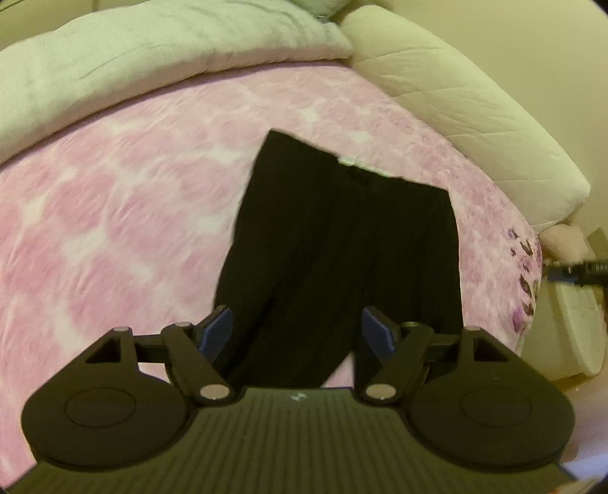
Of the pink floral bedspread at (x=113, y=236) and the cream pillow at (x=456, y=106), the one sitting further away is the cream pillow.
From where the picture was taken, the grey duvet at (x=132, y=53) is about 41.2cm away.
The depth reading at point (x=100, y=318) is 27.3cm.
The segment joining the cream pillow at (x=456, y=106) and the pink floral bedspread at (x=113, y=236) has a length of 95.3cm.
